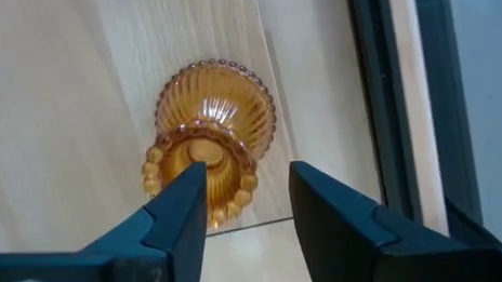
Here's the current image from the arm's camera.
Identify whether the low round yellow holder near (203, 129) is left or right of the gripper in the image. left
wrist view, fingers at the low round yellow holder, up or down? up
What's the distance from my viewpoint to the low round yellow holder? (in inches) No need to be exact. roughly 5 in
